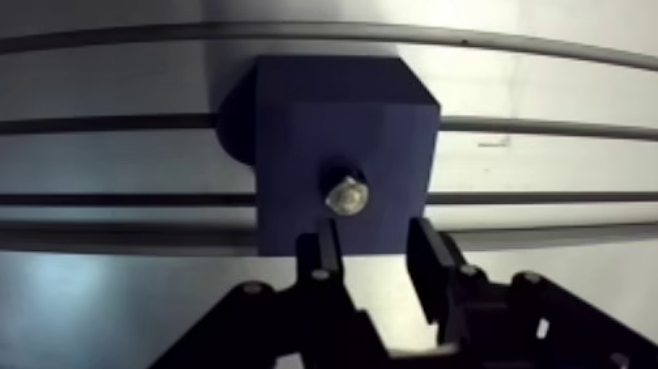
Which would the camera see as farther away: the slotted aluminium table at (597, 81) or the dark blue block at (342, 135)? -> The slotted aluminium table
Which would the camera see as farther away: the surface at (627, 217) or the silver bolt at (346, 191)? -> The surface at (627, 217)
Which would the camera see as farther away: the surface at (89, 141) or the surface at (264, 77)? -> The surface at (89, 141)
